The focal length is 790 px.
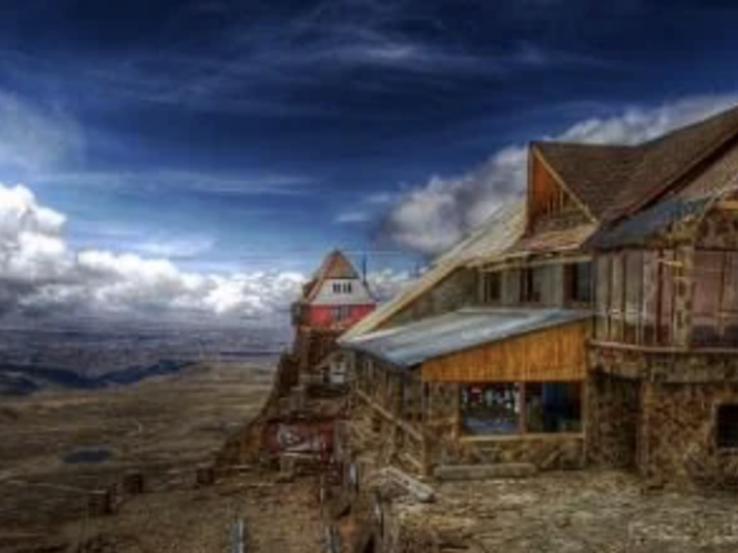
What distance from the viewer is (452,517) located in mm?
16949

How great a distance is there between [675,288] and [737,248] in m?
1.99

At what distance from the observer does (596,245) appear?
23.0 m

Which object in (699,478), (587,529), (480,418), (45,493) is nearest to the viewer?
(587,529)

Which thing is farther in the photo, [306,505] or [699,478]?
[306,505]

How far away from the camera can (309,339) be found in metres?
49.4

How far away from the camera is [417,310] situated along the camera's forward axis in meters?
33.8

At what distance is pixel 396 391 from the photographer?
2546 cm

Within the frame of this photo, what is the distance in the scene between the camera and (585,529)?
1554 cm

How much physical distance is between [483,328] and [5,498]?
166 feet

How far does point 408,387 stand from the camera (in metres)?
23.3

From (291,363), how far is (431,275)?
14765mm

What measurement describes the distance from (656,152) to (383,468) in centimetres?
1470

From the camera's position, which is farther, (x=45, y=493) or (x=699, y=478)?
(x=45, y=493)

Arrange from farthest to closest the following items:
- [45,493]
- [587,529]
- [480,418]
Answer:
[45,493] > [480,418] > [587,529]

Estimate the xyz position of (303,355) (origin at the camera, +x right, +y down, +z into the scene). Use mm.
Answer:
(-3878, 4980, 48726)

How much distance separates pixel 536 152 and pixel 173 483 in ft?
85.5

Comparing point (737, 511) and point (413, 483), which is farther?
point (413, 483)

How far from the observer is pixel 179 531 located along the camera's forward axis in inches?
1124

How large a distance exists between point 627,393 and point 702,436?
2655 mm

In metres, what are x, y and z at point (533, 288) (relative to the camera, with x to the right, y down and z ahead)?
(6.00, 0.47, 28.29)

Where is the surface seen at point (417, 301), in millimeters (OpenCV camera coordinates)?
(2162, 1153, 33770)

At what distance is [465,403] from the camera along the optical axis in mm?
29331
